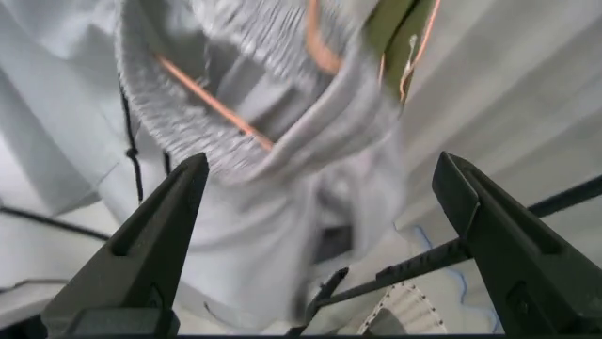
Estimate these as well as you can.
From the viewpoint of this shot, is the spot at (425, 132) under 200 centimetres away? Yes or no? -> yes
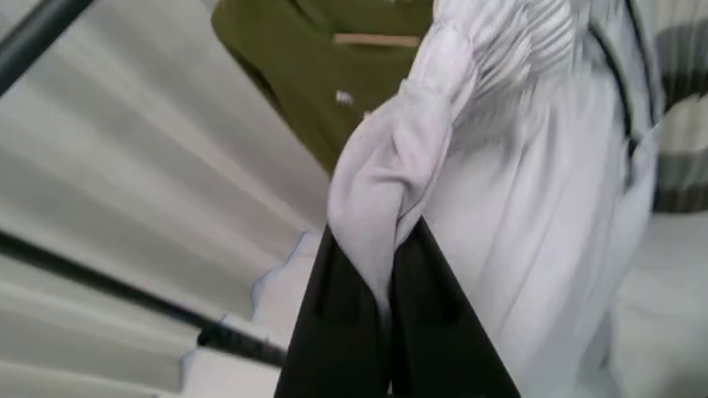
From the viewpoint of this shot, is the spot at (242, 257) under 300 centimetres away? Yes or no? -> yes
